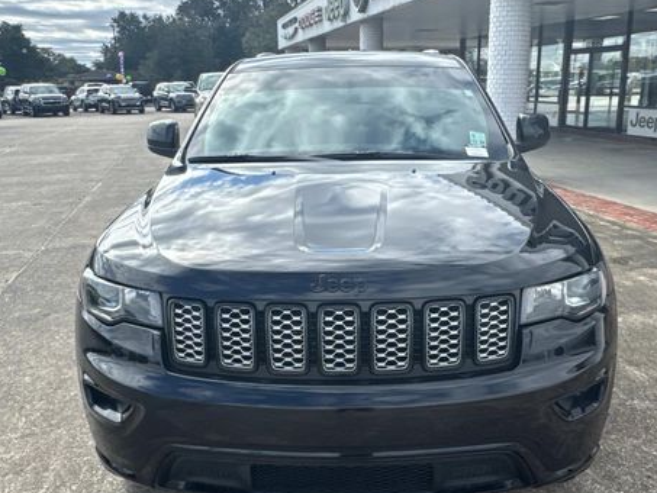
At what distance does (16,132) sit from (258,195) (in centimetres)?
2567

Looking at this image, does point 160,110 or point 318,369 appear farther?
point 160,110

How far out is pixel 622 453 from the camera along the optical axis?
2944mm

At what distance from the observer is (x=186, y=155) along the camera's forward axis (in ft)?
11.1

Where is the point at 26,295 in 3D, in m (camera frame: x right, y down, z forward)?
(-2.39, 0.39, 5.35)

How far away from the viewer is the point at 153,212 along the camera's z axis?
2692 millimetres

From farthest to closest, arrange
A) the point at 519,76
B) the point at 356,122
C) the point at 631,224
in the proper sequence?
1. the point at 519,76
2. the point at 631,224
3. the point at 356,122

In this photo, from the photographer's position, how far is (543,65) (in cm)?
2207

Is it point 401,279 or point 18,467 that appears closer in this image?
point 401,279

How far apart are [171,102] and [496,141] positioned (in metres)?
40.8

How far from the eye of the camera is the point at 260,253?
7.24 feet

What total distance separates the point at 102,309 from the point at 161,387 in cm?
40

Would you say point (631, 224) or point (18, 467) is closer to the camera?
point (18, 467)

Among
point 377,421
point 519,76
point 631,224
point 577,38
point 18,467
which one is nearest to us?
point 377,421

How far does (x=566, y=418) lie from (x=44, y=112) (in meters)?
40.4

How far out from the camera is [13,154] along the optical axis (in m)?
17.2

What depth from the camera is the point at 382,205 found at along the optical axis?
100 inches

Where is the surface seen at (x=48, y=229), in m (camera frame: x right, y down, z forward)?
(-3.25, -0.19, 7.84)

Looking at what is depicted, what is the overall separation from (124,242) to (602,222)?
6.55m

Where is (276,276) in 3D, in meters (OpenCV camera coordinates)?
(-0.16, 0.09, 2.09)

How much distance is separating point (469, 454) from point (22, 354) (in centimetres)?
316

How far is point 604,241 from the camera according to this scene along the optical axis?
6781 mm

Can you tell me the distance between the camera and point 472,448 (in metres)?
2.01
